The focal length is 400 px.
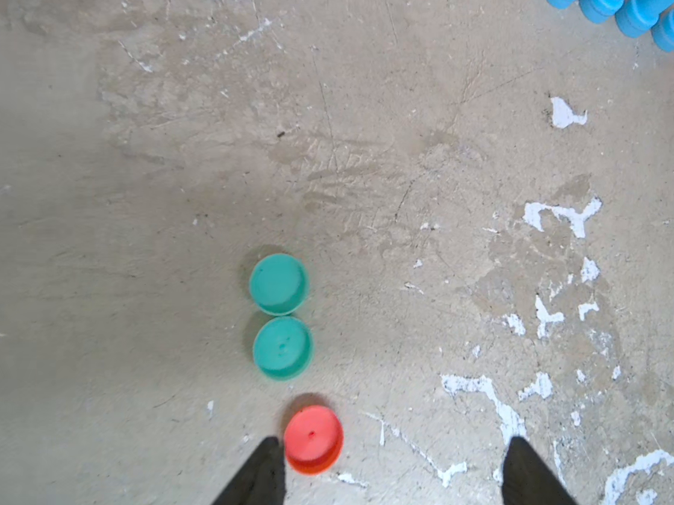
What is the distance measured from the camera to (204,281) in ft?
0.64

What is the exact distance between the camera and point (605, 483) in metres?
0.21

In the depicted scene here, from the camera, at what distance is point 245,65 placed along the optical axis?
0.696 feet

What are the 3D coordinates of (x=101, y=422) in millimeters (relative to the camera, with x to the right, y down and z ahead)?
(-91, 63, 180)

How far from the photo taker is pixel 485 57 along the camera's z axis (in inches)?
9.49

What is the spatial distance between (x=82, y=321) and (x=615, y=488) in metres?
0.28

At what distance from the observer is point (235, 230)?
0.20 m

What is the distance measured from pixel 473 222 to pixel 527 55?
0.393 ft

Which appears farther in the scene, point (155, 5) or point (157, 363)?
point (155, 5)

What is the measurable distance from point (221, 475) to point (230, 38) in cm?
19.3

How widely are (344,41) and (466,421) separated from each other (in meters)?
0.20

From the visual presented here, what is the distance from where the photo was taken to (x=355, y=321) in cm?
20.3

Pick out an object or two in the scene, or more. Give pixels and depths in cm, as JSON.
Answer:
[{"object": "loose red cap", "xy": [313, 438], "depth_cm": 19.1}]

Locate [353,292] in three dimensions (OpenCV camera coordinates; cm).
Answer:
(0.9, 1.8, 20.5)

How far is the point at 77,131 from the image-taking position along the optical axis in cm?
19.4

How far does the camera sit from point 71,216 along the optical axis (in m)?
0.19

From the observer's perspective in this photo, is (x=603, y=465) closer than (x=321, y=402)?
No

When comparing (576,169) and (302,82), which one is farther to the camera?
(576,169)
